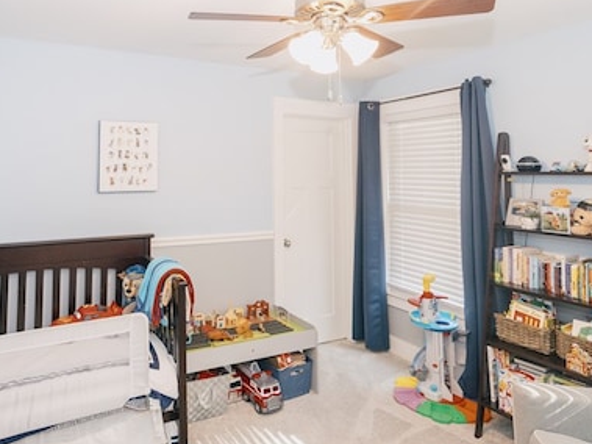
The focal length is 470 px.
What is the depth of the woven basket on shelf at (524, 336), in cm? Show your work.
Opposite edges: (494, 326), (555, 343)
True size ~ 34.0 cm
Size in the image = sqrt((555 - 494)**2 + (343 - 326)**2) = 63 px
Depth = focal length * true size / size in the image = 470 * 34.0 / 63 = 253.7 cm
